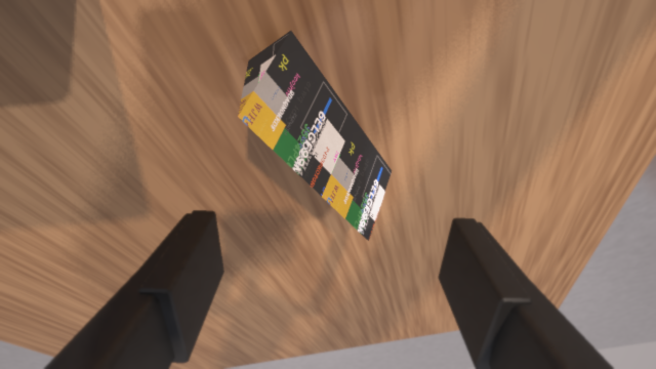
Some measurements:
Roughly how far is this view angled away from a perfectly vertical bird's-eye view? About 47°.
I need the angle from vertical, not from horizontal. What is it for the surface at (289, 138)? About 29°.
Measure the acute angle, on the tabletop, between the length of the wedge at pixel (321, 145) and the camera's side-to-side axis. About 58°.
